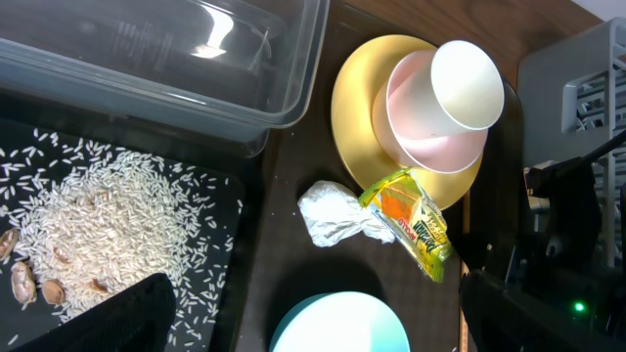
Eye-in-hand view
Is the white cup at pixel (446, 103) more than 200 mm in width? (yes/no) no
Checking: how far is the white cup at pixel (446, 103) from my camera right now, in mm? approximately 253 mm
